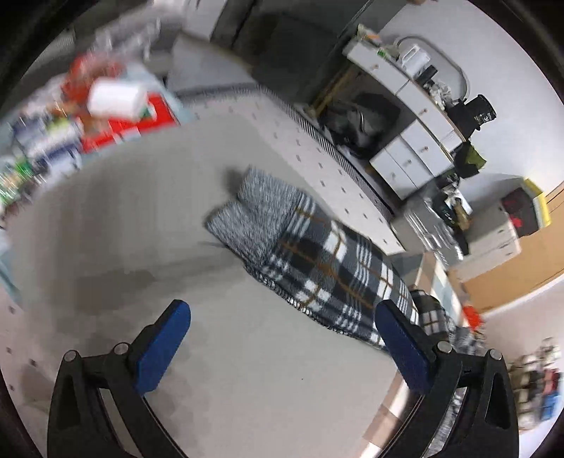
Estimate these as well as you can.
In the real scene, pixel <405, 218> and pixel <347, 143> are separated by 625 mm, point to point.
Pixel <338, 134> and pixel <409, 166> are 522 mm apart.
Pixel <338, 134> sits deeper in the scene than pixel <405, 218>, by 265 mm.
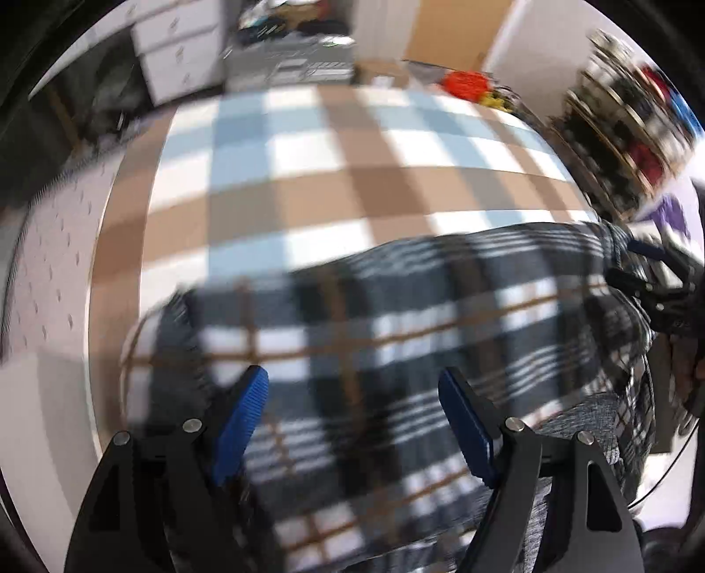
In the real scene, pixel <433, 303> and pixel <228, 156> are separated by 221 mm, point to point.
Pixel <271, 337> and pixel <172, 128> are 295 mm apart.
Pixel <144, 254> sits deeper in the scene than pixel <433, 303>, by 24 mm.
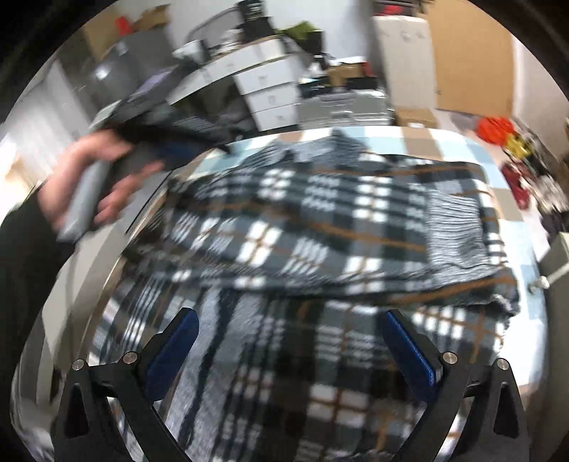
In the real scene, pixel <230, 225> and pixel <282, 101> are separated by 1229 mm, point to point.
Pixel <407, 335> and pixel <350, 410> are 87 mm apart.
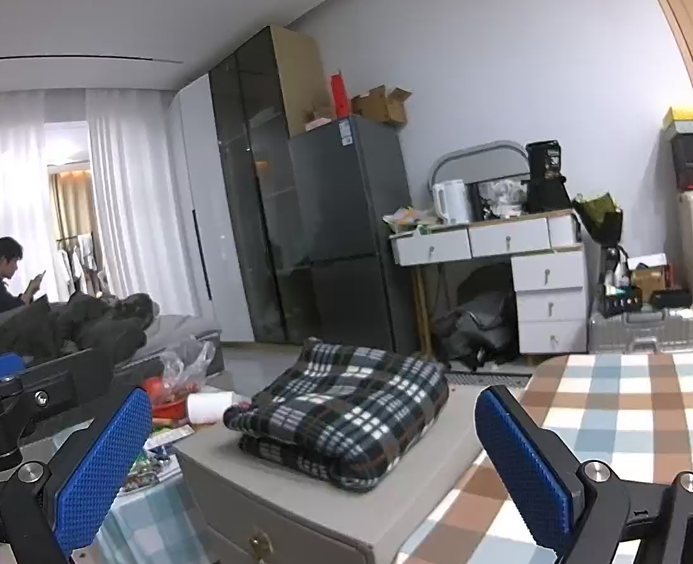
In the real scene, pixel <620, 363> and pixel <380, 168> are separated by 1554 mm, point to point.
Pixel <548, 232> and pixel <230, 130> are 2014 mm apart.
